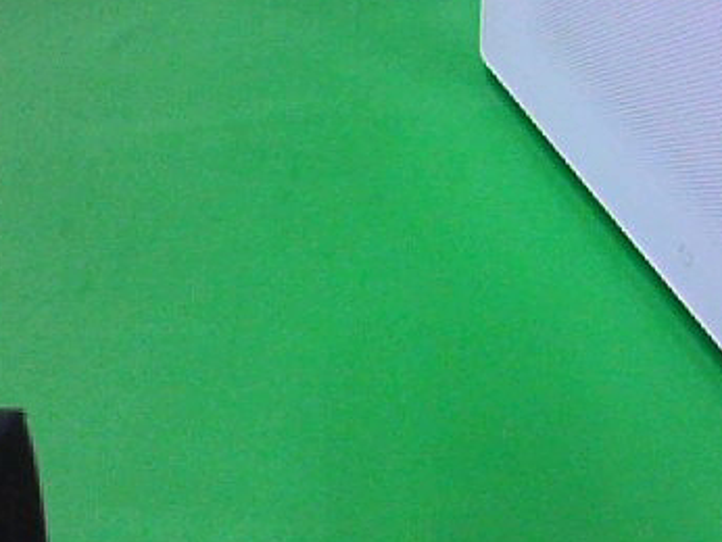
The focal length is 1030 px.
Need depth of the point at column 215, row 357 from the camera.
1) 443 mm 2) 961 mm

1)

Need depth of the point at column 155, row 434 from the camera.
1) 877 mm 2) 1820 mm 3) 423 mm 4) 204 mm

3)

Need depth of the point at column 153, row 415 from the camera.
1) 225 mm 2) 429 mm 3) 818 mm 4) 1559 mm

2)

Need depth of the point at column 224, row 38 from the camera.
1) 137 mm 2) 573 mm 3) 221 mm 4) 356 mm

2)

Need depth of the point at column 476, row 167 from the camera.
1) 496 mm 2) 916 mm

1)

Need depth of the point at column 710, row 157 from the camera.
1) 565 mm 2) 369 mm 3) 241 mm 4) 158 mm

2)

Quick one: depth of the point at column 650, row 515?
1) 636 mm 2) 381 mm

2)

